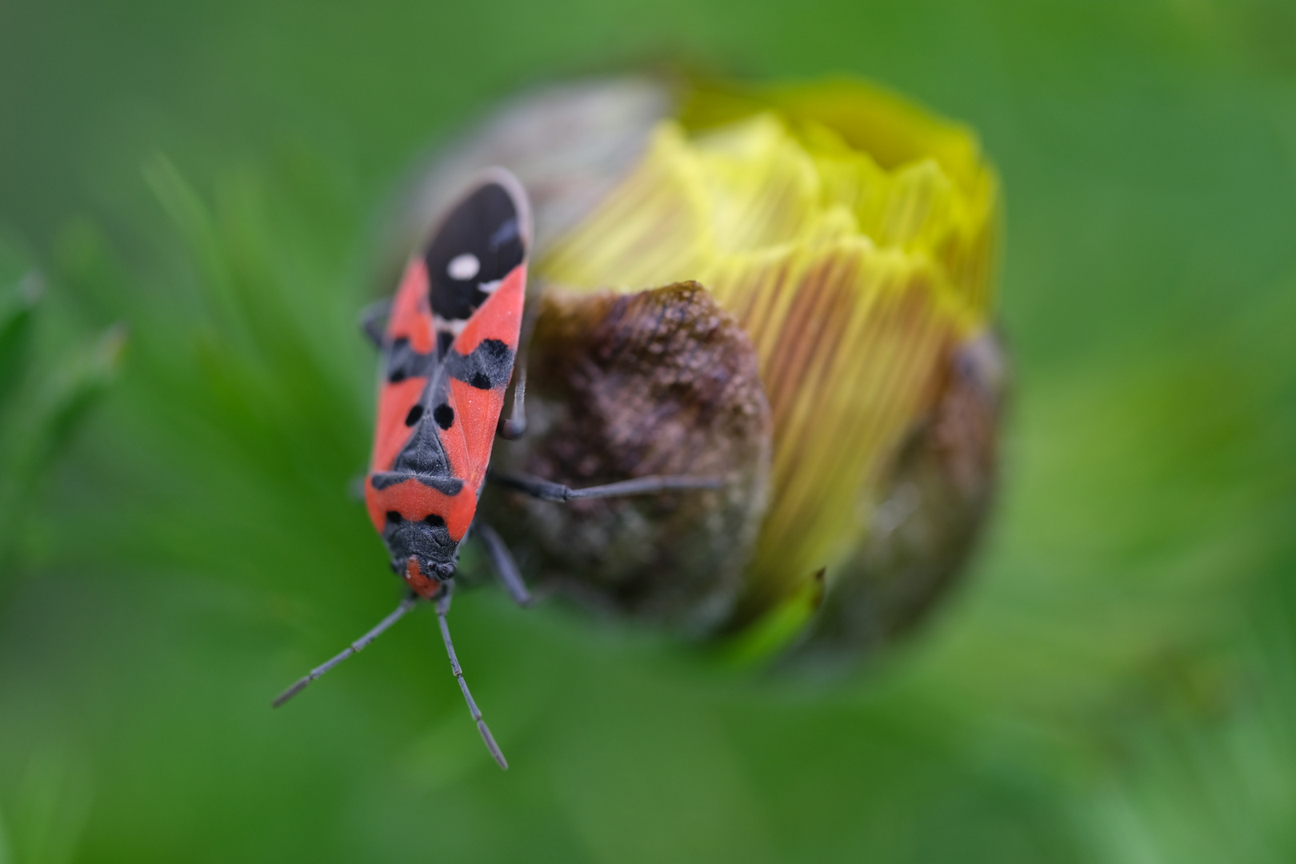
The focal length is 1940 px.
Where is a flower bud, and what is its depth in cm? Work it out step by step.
Pixel: (754, 353)
Edge pixels: (682, 88), (842, 658)
Size in pixels = √((842 - 682)² + (658 - 88)²) = 592 px
True size ≈ 1.6 cm
Depth = focal length × true size / size in pixels = 1940 × 1.6 / 592 = 5.2 cm
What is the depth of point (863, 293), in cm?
5.1
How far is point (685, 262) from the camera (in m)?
0.051
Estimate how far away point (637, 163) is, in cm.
5.4
